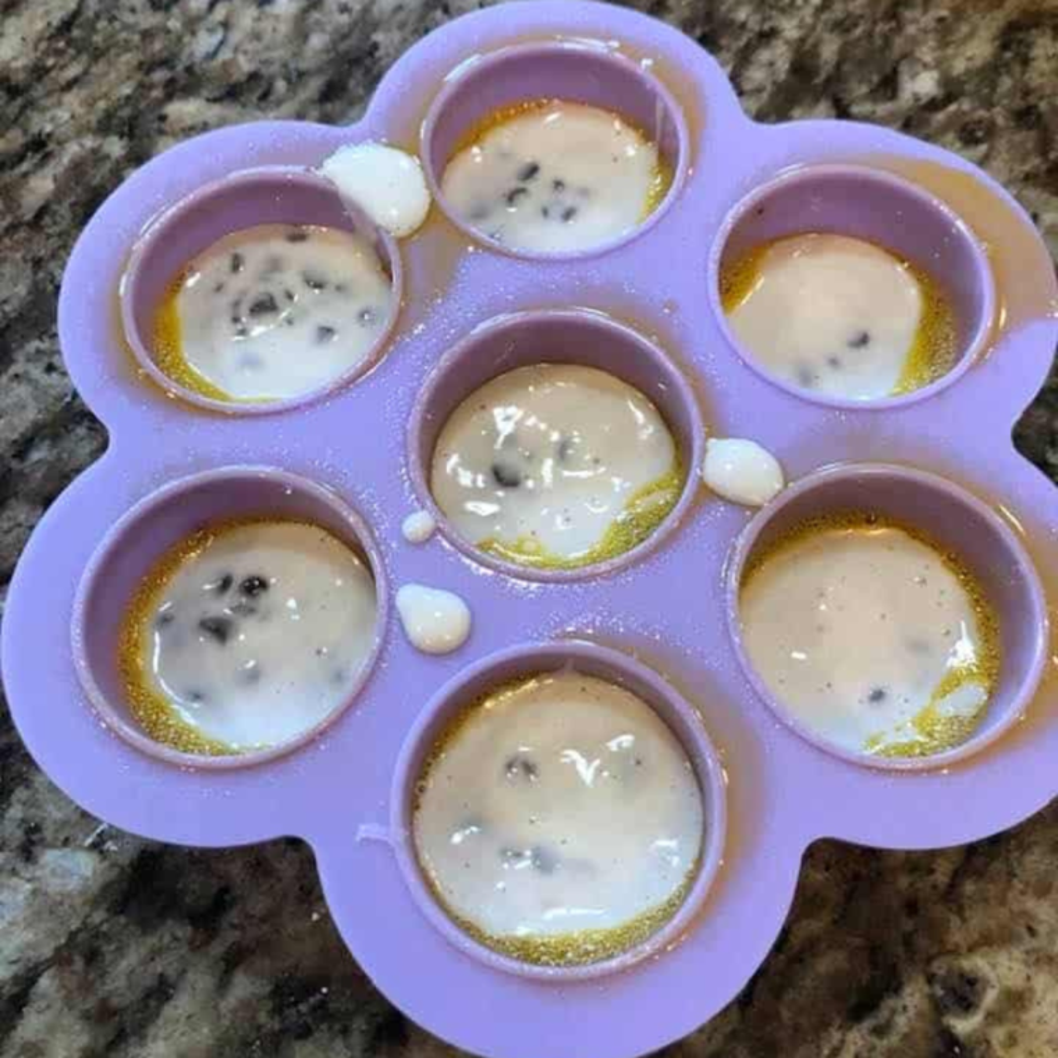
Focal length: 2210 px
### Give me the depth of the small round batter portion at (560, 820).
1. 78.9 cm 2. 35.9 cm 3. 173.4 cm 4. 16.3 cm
2

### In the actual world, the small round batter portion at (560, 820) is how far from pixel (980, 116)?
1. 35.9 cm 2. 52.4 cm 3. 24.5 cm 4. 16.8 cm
4

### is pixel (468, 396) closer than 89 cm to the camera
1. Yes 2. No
1

